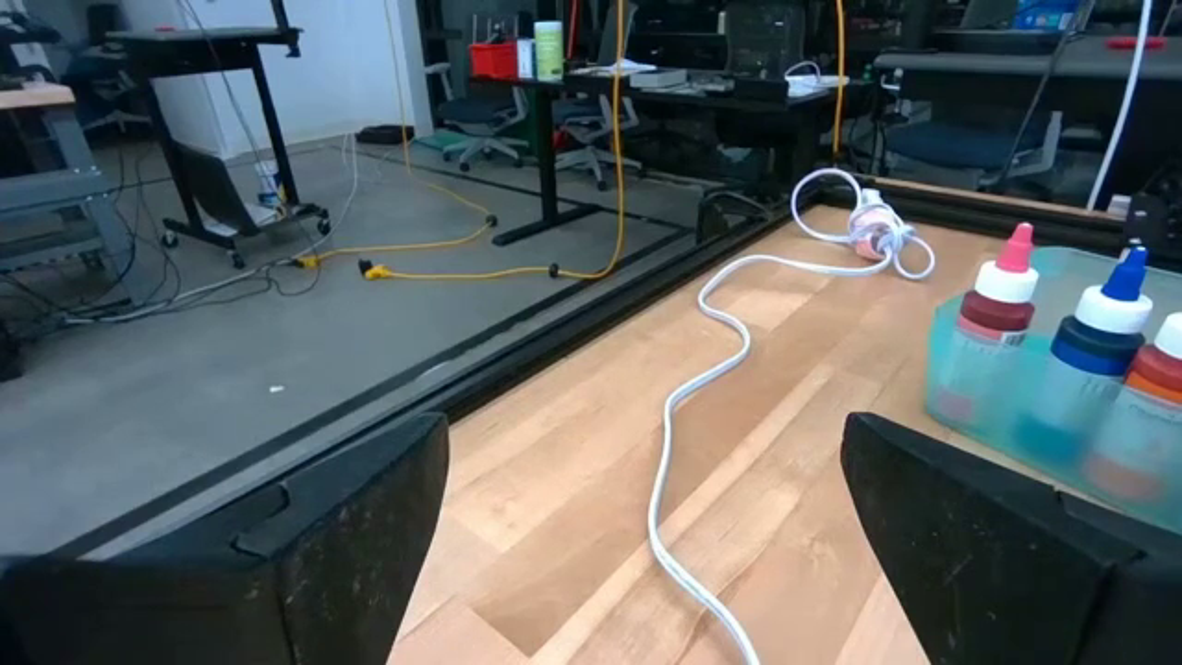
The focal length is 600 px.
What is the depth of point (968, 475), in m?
0.078
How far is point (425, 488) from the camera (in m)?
0.095
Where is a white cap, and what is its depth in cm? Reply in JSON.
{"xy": [1007, 287], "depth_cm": 31.7}
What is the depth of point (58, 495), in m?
1.418
